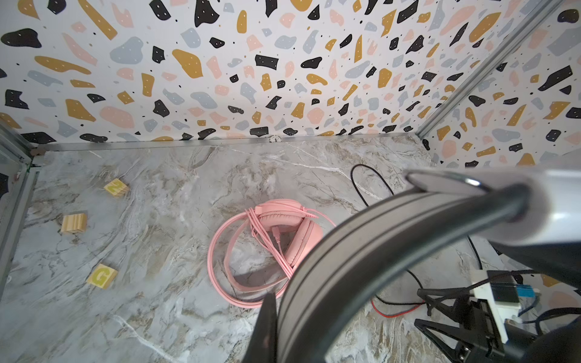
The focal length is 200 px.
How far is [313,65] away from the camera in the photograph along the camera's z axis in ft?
1.594

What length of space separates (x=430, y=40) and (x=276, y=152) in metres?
0.471

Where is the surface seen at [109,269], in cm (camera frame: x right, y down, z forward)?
(-31.2, 12.8, 35.7)

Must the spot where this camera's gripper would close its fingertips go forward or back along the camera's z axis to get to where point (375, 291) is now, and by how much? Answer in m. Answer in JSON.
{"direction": "back", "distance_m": 0.048}

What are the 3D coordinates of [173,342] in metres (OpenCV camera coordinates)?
(-0.190, 0.238, 0.343)

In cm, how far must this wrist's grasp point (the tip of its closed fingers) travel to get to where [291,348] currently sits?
4.7

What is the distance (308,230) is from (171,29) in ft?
1.358

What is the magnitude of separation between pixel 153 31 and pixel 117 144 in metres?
0.283

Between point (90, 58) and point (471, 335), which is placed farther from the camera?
point (90, 58)

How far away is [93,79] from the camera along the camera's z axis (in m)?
0.384

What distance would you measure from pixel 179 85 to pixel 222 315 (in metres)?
0.446

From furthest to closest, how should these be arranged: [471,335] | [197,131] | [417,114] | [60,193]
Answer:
1. [417,114]
2. [197,131]
3. [60,193]
4. [471,335]

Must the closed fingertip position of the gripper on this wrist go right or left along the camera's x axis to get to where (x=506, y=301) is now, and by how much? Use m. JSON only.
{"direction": "right", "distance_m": 0.303}

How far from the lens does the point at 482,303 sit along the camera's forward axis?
32.3 cm

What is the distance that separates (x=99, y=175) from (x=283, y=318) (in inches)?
22.06

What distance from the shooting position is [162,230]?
1.376 ft

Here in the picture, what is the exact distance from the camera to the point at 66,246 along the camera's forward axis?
37.0cm

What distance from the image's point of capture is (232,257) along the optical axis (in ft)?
1.405

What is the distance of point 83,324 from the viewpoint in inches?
12.86

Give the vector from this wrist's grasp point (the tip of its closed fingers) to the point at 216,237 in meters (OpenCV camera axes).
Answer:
(-0.144, 0.039, 0.327)

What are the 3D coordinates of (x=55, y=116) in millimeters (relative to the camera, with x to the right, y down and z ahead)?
(-475, -144, 419)

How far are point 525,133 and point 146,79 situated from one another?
0.973m

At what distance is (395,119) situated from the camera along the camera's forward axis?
0.737 metres

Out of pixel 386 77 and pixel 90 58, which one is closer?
pixel 90 58

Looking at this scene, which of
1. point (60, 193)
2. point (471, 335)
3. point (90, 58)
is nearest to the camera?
point (471, 335)

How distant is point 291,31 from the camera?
41.1 centimetres
